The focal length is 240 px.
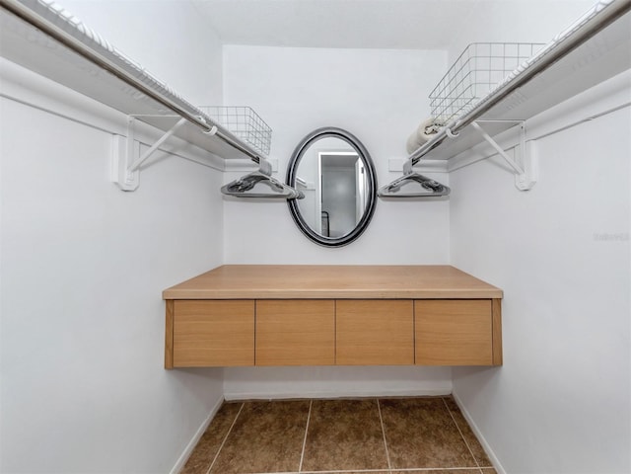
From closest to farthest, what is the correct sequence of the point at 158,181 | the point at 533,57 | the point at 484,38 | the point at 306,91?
the point at 533,57, the point at 158,181, the point at 484,38, the point at 306,91

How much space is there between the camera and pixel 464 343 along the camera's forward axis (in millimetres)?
1096

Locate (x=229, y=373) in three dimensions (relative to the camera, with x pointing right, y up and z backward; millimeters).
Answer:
(-627, -992, -1737)

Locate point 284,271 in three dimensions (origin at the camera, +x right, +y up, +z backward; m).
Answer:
(-0.20, -0.22, -1.54)

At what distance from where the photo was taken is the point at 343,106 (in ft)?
5.75

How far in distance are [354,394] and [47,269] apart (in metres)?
1.81

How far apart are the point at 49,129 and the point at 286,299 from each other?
957 mm

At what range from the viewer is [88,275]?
0.76 meters

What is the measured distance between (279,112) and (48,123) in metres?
1.33

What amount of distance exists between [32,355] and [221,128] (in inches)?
36.8

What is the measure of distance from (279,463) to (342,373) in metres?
0.65

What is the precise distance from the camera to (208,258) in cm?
153

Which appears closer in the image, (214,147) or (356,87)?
(214,147)

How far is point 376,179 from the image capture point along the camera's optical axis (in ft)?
5.71

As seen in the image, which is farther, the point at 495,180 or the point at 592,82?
the point at 495,180

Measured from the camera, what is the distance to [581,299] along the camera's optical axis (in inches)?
29.7

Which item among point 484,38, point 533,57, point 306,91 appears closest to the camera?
point 533,57

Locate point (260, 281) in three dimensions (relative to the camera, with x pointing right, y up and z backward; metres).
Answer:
(-0.29, -0.24, -1.25)

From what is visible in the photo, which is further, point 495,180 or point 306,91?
point 306,91

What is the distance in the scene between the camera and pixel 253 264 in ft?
5.75

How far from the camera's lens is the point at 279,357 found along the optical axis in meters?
1.10

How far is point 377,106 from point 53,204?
1824mm

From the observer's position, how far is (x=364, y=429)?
1453mm
